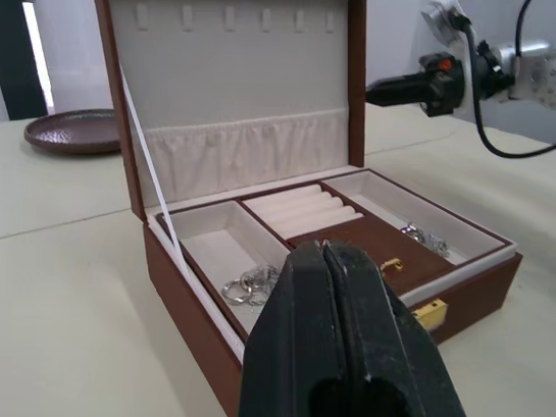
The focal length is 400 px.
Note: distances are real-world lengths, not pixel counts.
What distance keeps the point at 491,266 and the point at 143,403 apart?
23.5 centimetres

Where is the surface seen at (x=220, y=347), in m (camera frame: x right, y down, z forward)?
(-0.029, 0.070, 0.204)

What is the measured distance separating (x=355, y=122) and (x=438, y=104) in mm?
88

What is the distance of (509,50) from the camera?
401 millimetres

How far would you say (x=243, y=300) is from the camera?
0.252 m

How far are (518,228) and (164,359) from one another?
1.228 ft

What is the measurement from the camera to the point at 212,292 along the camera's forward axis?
0.225 meters

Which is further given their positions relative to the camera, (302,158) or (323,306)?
(302,158)

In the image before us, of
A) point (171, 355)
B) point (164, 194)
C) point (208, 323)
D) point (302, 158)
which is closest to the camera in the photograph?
point (208, 323)

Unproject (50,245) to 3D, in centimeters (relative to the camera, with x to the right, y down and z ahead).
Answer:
(-20.0, 3.2, 35.8)

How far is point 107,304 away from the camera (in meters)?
0.297

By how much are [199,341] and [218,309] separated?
32 millimetres

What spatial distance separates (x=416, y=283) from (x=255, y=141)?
0.627 feet

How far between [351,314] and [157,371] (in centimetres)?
21.5

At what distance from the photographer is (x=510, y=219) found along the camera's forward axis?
1.441 feet

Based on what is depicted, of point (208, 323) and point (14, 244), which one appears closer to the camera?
point (208, 323)

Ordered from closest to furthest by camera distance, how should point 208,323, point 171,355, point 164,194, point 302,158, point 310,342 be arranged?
point 310,342 < point 208,323 < point 171,355 < point 164,194 < point 302,158

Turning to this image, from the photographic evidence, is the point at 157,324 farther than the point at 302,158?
No

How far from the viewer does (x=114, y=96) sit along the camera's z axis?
281mm

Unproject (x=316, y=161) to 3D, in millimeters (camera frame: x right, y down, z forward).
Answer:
(38, -46, 401)

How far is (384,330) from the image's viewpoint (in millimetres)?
63

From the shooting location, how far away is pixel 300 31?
0.353 metres

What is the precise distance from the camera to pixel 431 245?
0.316 m
